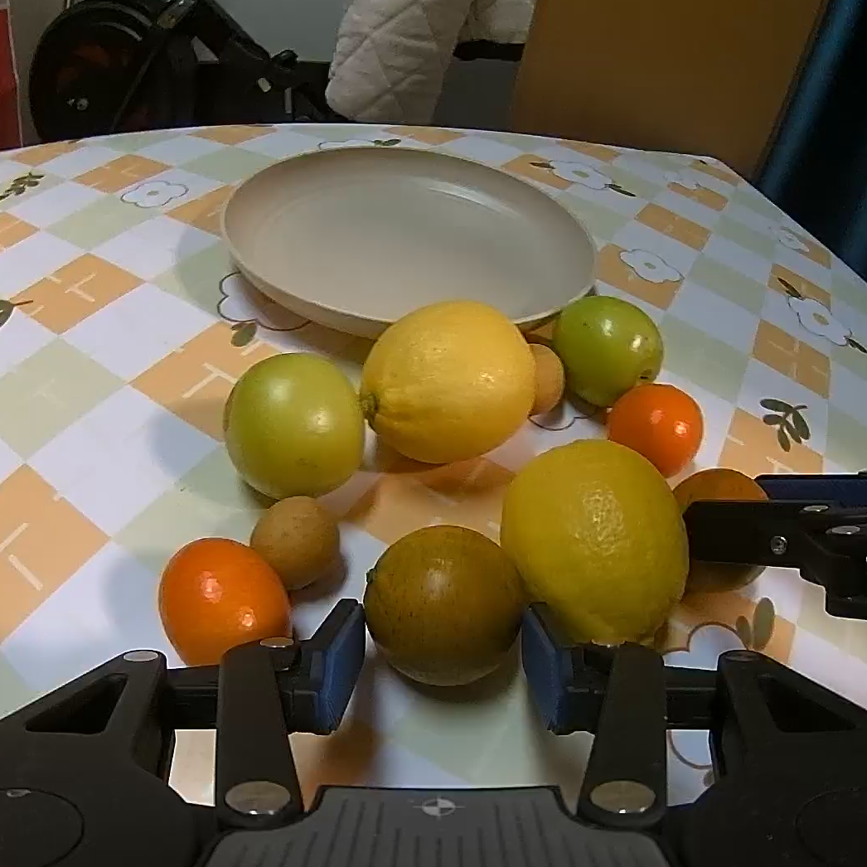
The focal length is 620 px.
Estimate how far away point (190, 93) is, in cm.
98.5
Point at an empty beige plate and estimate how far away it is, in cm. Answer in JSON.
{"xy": [404, 239], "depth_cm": 32.9}
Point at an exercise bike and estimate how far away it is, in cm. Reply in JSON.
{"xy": [139, 65], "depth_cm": 91.7}
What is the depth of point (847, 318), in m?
0.392
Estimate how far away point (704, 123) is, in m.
0.607
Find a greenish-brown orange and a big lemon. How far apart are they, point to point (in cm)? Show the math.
Greenish-brown orange: at (443, 604), depth: about 14.4 cm
Big lemon: at (595, 542), depth: about 16.3 cm
Offset in the image plane: about 4.3 cm
Depth offset = 16.3 - 14.4 = 1.9 cm
Straight-line distance = sqrt(offset in the image plane^2 + depth offset^2) = sqrt(4.3^2 + 1.9^2) = 4.7 cm
